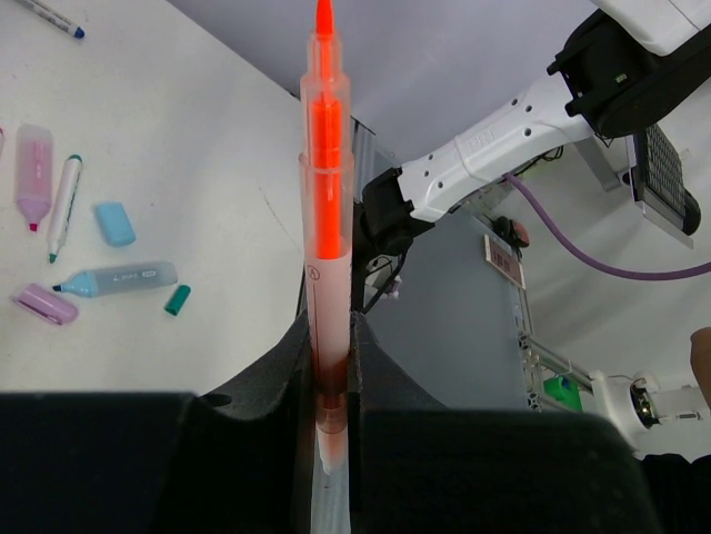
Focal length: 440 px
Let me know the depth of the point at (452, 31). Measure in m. 0.647 m
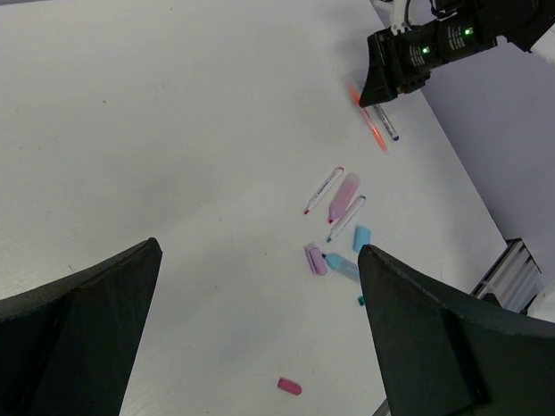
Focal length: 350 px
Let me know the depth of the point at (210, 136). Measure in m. 0.488 m
